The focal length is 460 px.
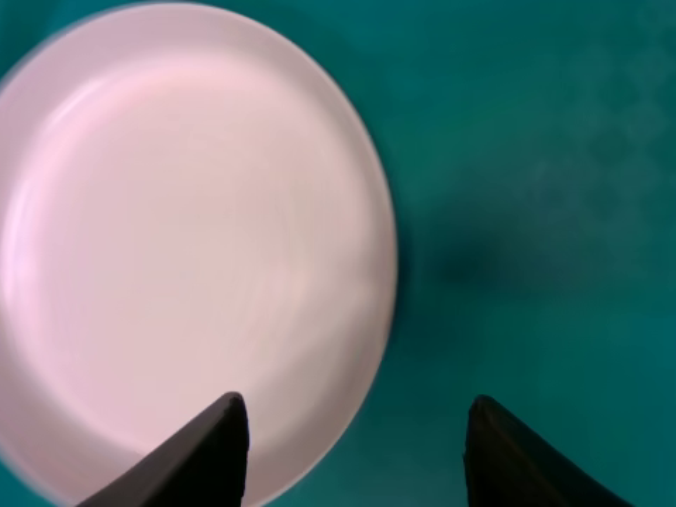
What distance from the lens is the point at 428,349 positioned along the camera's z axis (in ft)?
0.52

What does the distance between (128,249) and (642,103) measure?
19.1cm

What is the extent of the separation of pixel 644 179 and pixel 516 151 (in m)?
0.04

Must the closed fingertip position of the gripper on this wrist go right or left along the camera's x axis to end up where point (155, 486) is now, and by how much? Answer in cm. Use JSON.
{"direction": "left", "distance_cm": 2.7}

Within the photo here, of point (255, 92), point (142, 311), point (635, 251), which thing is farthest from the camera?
point (142, 311)

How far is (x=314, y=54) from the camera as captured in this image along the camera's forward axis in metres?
0.17

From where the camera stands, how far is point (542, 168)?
0.15 m

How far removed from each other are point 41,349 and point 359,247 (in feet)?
0.47

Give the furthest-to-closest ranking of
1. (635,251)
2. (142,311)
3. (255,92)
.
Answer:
(142,311) → (255,92) → (635,251)

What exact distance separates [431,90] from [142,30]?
0.10 meters

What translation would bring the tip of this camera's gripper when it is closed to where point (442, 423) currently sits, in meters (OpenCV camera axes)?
(0.033, 0.024, 0.061)

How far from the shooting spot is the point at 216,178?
0.17m

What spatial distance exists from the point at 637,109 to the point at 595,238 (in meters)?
0.04

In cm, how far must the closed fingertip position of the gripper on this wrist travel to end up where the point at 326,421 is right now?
5.9

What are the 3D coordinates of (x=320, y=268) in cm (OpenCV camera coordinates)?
(-0.6, 0.5, 15.9)

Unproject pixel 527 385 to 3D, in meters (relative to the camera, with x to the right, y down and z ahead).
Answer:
(0.063, 0.044, 0.149)

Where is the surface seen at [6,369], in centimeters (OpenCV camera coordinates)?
(-13.5, 4.8, 19.1)

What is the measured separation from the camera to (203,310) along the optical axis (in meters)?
0.17

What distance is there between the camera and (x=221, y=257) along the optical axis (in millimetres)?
173

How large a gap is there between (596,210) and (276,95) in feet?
0.37

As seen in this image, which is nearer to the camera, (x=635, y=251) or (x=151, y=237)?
(x=635, y=251)

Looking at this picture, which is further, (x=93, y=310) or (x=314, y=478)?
(x=93, y=310)

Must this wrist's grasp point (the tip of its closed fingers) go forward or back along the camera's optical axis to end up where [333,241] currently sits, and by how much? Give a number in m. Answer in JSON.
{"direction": "forward", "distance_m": 0.061}

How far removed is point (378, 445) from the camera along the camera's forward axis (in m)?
0.16

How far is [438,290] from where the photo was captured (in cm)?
15.7

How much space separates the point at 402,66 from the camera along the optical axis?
0.16 metres

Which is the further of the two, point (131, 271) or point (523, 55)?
point (131, 271)
